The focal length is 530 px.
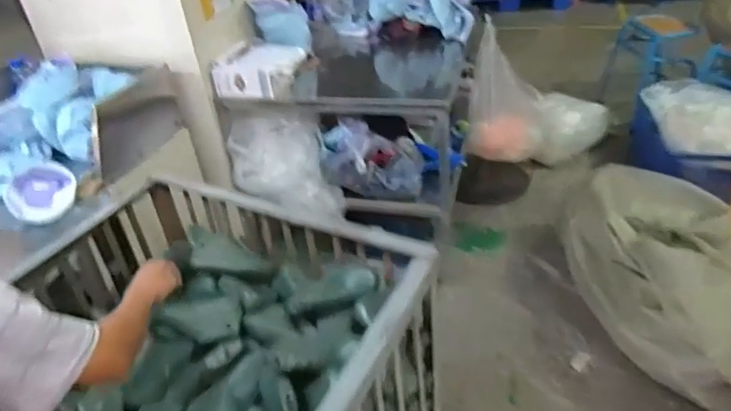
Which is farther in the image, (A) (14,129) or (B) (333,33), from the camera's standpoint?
(B) (333,33)

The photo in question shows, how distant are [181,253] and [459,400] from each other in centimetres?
91.9

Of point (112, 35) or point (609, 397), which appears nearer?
point (609, 397)

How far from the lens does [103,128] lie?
1485 millimetres

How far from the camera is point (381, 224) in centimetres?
202.8

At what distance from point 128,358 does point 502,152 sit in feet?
5.93

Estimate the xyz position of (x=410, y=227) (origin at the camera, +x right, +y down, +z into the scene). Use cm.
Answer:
(17.4, 8.2, 209.8)

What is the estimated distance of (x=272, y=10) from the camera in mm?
1968

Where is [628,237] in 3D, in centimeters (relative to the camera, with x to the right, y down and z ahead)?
(77.5, 8.8, 160.0)

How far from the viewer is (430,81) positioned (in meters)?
2.16

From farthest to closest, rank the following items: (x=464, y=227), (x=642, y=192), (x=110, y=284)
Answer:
1. (x=464, y=227)
2. (x=642, y=192)
3. (x=110, y=284)

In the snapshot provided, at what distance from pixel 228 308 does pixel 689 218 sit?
140.9 centimetres

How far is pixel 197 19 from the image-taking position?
1660 mm

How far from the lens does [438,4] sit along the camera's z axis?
1981 mm

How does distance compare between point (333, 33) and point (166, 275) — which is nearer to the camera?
point (166, 275)

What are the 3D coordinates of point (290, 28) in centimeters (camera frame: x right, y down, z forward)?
(-29.5, -69.3, 200.1)

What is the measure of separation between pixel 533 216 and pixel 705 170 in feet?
2.16

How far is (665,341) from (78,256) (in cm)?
150.6

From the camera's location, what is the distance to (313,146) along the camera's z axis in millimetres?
1867

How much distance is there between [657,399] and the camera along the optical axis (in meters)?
1.57

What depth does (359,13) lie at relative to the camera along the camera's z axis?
2214 mm

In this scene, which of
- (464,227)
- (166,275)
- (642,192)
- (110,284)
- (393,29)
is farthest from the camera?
(464,227)

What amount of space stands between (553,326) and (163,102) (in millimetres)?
1510
